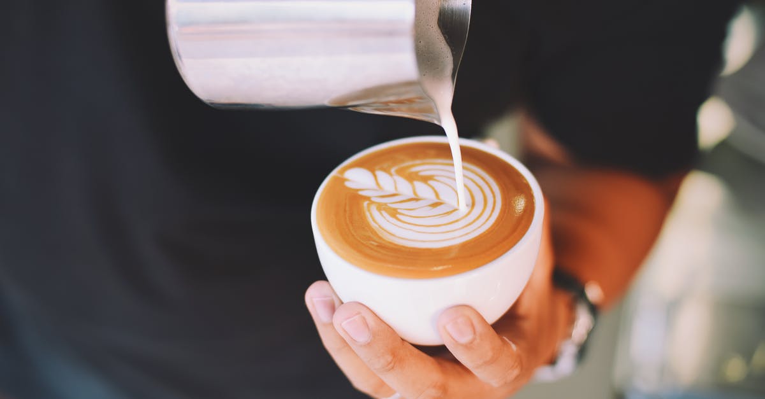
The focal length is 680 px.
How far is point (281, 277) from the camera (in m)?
0.442
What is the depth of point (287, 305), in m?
0.440
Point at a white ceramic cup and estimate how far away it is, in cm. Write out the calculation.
Pixel: (435, 292)
Endpoints: (336, 289), (538, 251)
Size in pixels = sqrt((538 - 336)**2 + (289 - 251)**2) = 206 px
Real size ~ 8.5 cm
Distance = focal length * real size / size in pixels = 680 * 8.5 / 206 = 28.1 cm
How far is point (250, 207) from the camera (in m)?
0.437
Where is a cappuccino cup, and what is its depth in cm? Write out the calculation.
Pixel: (428, 232)
Endpoints: (315, 235), (540, 230)
Size in pixels = sqrt((540 - 315)**2 + (235 - 230)**2) = 225 px
Real size ~ 10.0 cm
Distance = focal length * real size / size in pixels = 680 * 10.0 / 225 = 30.2 cm
